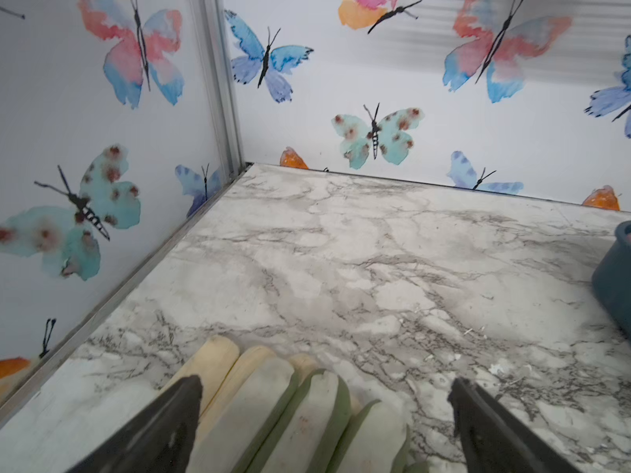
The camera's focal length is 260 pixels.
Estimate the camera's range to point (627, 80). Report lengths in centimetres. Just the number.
35.6

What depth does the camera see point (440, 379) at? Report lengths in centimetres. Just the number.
20.9

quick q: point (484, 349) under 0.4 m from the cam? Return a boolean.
true

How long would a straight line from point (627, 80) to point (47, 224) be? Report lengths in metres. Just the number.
0.733

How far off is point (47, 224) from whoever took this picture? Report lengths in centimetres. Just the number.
27.6

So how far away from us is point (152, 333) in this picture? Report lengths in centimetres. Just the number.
23.8

